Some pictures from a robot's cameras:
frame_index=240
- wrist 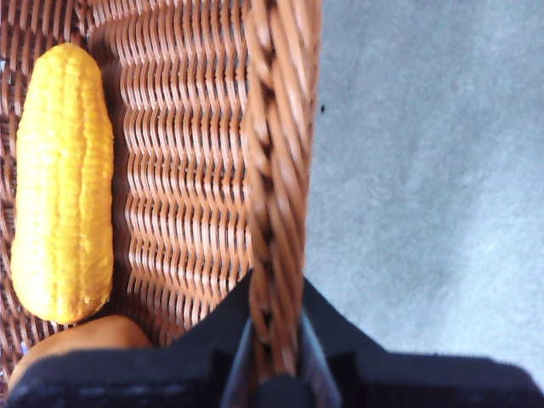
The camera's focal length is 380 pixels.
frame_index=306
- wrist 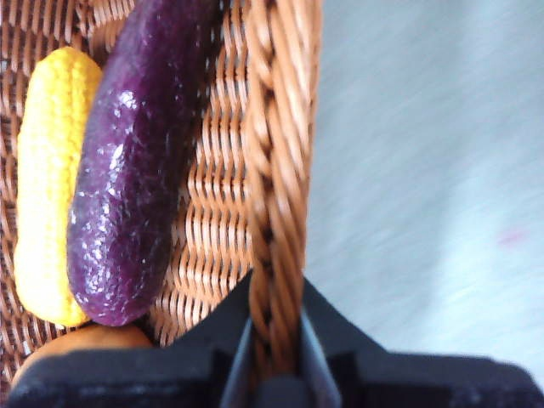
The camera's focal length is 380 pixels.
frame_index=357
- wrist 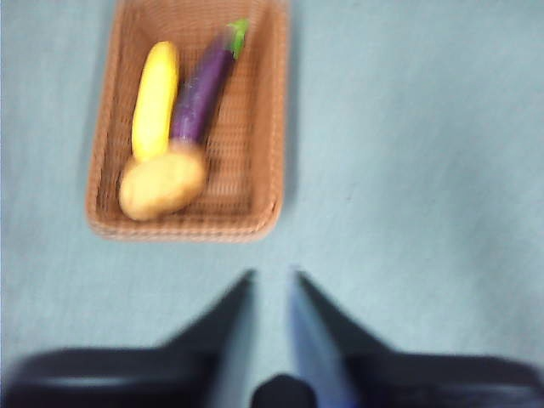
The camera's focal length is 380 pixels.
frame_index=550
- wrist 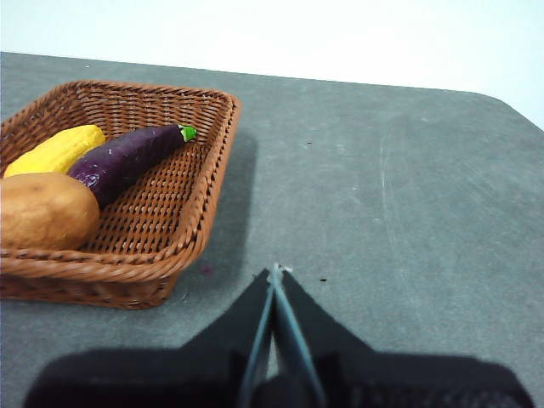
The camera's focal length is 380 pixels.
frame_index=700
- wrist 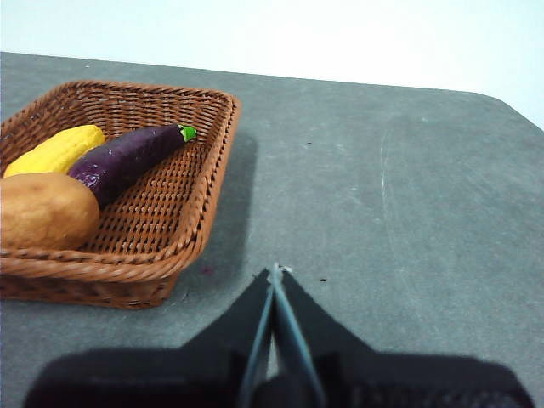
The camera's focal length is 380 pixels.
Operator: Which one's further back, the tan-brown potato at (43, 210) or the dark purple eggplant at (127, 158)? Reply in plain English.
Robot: Farther: the dark purple eggplant
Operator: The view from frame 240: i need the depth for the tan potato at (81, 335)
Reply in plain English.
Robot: Approximately 19.8 cm.
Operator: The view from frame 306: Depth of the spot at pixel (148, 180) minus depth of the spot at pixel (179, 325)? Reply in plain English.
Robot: -3.1 cm, approximately.
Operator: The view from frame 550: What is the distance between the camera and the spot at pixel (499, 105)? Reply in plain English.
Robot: Depth: 70.6 cm.
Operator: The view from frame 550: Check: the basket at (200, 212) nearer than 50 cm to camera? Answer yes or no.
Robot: Yes.
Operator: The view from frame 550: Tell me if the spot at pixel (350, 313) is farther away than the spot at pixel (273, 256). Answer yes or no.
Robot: No.
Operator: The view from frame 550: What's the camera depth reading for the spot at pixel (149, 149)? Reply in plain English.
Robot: Maybe 35.9 cm.
